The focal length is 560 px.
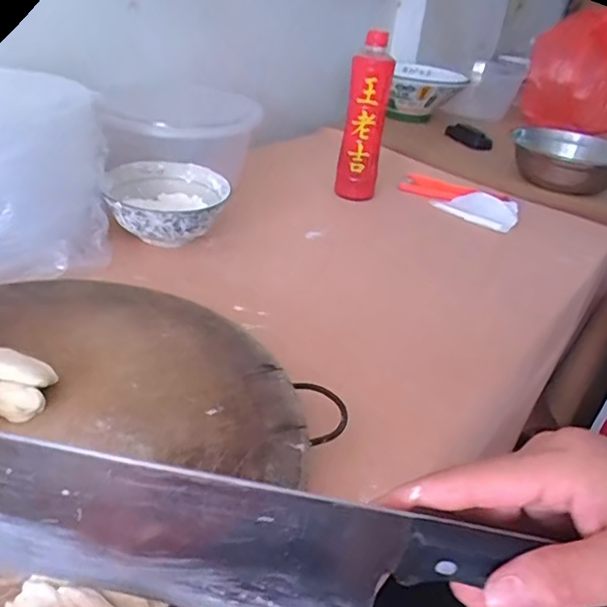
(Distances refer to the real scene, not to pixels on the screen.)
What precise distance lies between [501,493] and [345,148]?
69.3 cm

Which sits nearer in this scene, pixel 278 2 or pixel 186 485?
pixel 186 485

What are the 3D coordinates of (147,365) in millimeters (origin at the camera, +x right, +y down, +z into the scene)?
(-115, 46, 412)

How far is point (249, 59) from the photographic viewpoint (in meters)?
1.155

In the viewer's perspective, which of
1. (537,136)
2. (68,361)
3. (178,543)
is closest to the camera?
(178,543)

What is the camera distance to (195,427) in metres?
0.364

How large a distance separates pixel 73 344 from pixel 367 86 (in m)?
0.542

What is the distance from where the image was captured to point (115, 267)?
0.585m

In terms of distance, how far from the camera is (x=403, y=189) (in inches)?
35.02

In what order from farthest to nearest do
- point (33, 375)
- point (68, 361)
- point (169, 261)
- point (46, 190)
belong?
point (169, 261) > point (46, 190) > point (68, 361) > point (33, 375)

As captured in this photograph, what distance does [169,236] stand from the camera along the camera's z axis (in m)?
0.620

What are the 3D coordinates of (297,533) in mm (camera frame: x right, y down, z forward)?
(-2, 89, 216)

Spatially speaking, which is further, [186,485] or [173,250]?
[173,250]

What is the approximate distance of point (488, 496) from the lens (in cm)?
20.5

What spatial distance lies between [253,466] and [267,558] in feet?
0.398

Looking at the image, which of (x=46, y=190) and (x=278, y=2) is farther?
(x=278, y=2)

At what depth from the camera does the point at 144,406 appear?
377mm

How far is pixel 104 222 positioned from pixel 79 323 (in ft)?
0.633

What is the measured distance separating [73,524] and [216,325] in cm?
24.5

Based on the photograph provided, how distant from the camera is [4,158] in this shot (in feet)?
1.637

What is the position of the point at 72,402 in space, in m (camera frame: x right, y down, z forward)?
(-0.153, 0.065, 0.370)

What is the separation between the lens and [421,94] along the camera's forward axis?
1159 mm

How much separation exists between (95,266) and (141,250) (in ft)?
0.218
